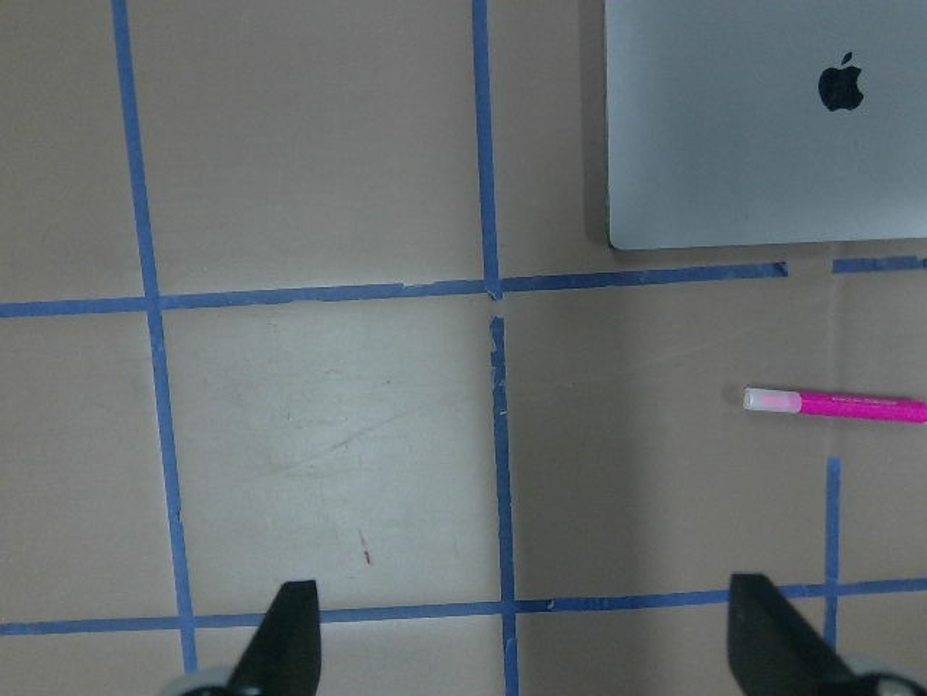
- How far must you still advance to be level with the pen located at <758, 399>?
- about 31.8 cm
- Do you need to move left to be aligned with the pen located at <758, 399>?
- no
